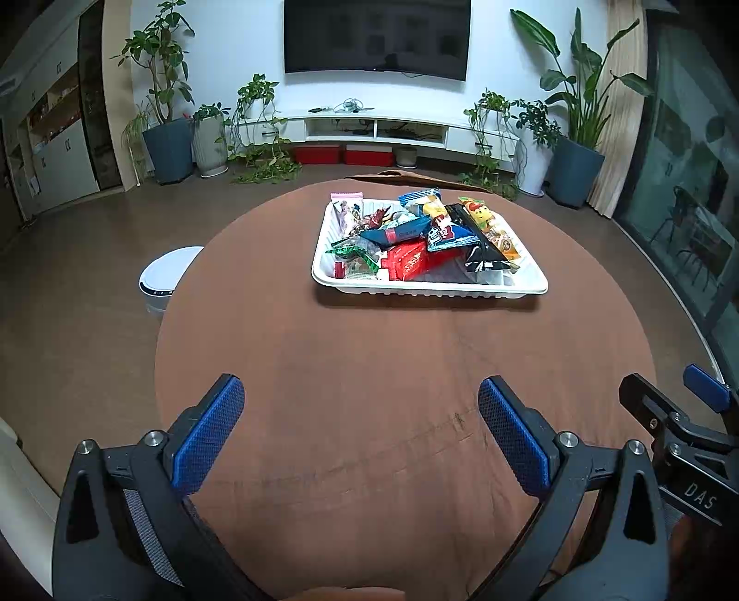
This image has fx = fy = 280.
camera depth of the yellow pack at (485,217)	397mm.
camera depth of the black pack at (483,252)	361mm.
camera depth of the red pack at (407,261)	381mm.
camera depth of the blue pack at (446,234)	377mm.
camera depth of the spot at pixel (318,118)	1761mm.
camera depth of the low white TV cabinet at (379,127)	1896mm.
